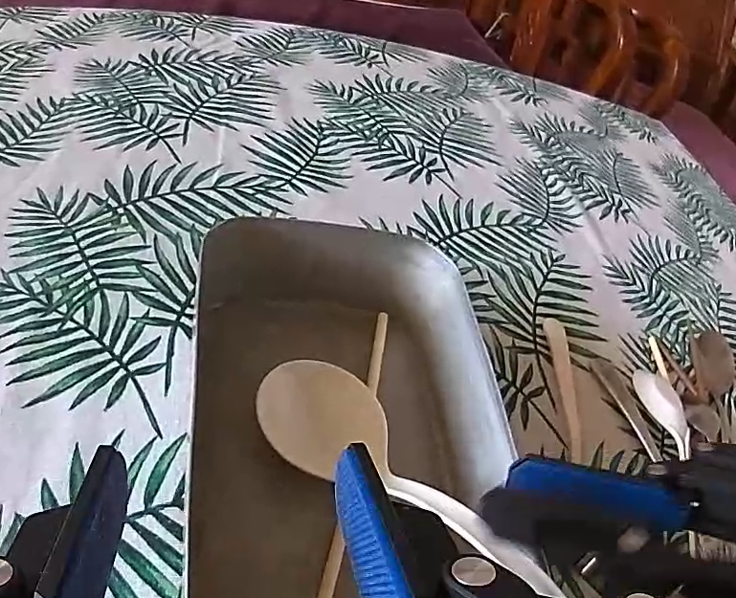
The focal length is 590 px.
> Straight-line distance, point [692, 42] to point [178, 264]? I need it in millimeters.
Straight line: 1644 mm.
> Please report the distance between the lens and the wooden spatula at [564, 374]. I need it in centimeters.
Roughly 32.5 cm.
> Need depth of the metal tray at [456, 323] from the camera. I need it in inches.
Roughly 10.7 in.
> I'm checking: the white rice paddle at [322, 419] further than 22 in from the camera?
nope
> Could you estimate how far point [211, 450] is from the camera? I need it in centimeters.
23.2 cm, roughly.
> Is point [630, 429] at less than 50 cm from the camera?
yep
